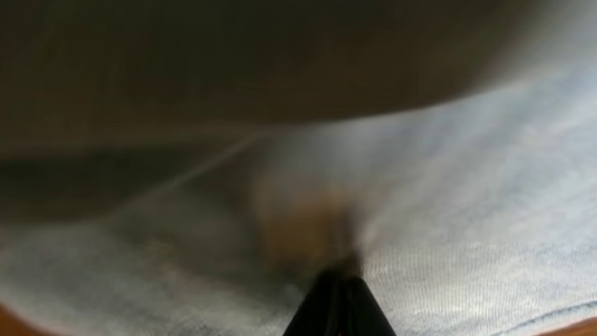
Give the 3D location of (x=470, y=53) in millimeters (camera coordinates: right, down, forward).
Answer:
(31, -21, 72)

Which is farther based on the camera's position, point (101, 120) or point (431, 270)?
point (431, 270)

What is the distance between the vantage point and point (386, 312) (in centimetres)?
11.6

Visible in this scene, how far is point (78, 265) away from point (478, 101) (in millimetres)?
90

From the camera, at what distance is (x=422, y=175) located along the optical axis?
0.293 ft

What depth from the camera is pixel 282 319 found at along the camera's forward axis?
112 millimetres

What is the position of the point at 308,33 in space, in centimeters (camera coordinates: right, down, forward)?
(0.2, -2.2, 6.9)

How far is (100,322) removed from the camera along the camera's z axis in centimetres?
10.6

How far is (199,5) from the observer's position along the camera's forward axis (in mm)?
66

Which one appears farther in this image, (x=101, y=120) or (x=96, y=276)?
(x=96, y=276)

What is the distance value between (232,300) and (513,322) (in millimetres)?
86

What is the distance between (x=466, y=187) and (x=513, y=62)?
0.099 ft

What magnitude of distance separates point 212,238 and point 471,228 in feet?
0.200

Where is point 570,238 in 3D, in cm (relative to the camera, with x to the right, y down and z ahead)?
(7.2, 1.9, 10.6)

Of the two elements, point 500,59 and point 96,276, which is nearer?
point 500,59

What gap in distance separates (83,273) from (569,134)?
0.110 m

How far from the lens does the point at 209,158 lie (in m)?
0.083

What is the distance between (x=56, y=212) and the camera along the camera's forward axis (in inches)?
3.44

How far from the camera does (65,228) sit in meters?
0.090

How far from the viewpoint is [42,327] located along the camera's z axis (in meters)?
0.105

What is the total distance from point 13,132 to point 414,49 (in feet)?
0.233
